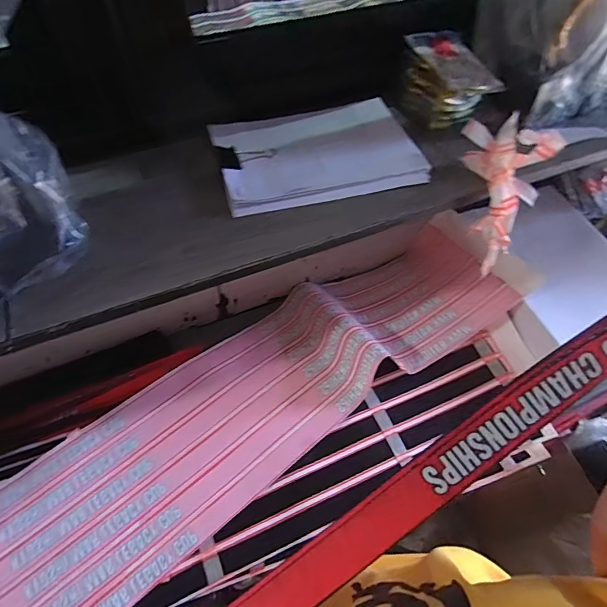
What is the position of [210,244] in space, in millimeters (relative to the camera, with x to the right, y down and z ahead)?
(-97, -62, 438)

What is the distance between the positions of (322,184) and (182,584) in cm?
47.3

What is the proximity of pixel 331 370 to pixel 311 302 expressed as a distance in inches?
5.13

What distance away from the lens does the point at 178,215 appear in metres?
0.442

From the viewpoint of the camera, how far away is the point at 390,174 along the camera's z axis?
45.6 cm

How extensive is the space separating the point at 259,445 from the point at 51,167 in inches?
15.39

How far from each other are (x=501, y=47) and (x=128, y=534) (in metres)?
0.742

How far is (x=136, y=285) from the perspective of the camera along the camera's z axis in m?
0.403

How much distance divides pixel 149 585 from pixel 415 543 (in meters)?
0.991

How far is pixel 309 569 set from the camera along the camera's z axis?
240mm

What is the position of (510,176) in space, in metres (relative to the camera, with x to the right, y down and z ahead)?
(0.214, -0.131, 0.437)

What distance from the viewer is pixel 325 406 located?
1.884ft

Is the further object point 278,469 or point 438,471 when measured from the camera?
point 278,469

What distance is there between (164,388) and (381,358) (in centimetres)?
30.4

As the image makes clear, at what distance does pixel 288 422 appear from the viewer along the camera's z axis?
0.567 meters

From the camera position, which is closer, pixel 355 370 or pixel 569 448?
pixel 355 370

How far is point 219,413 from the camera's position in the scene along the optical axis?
1.891 ft

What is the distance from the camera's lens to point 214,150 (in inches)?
18.49

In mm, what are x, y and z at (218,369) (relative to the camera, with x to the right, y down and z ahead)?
(-124, 95, 612)

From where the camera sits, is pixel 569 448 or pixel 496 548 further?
pixel 496 548

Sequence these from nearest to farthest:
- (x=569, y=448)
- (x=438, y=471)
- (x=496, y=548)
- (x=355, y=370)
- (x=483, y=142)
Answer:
(x=438, y=471) < (x=483, y=142) < (x=355, y=370) < (x=569, y=448) < (x=496, y=548)

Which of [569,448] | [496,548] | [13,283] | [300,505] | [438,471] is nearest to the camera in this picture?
[438,471]

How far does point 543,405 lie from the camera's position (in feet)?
0.764
